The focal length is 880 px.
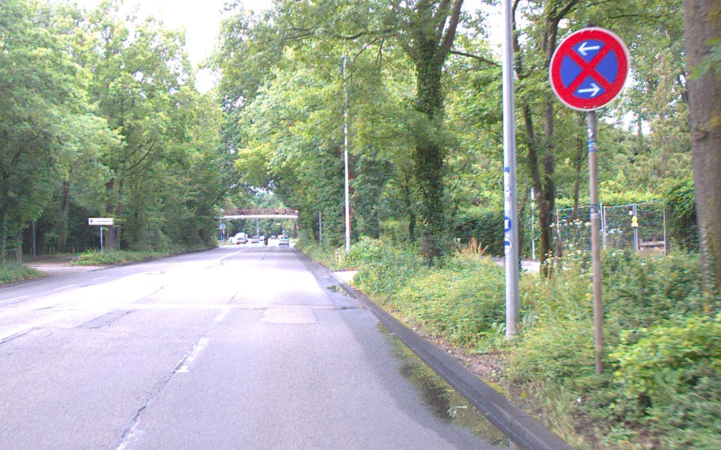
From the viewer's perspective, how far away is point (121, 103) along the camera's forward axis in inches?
2287

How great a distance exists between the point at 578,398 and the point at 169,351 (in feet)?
19.4

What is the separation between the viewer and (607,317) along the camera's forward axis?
814 centimetres

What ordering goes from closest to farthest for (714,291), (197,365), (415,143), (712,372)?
(712,372) → (714,291) → (197,365) → (415,143)

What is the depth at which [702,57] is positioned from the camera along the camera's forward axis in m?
7.10

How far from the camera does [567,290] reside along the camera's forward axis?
946 cm

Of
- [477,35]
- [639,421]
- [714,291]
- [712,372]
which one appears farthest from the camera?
[477,35]

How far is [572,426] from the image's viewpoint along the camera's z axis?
6.33 meters

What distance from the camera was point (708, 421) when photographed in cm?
535

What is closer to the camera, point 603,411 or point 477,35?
point 603,411

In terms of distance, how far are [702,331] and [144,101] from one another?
51.6m

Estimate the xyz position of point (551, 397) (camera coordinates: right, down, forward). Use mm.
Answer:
(1508, 1303, 7078)

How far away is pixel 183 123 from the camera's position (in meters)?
57.8

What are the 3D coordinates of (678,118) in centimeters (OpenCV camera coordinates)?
(1362, -435, 3886)

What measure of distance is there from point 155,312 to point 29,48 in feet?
51.3

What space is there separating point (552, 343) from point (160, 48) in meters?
51.0

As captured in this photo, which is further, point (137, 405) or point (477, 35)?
point (477, 35)

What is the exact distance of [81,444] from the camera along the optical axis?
240 inches

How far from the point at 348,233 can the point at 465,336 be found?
31633 mm

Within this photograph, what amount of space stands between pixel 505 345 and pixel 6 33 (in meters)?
25.9

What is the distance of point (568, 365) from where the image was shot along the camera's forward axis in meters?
7.39

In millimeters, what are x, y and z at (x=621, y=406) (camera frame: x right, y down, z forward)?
(1840, 1226, 6355)

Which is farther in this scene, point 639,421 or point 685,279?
point 685,279
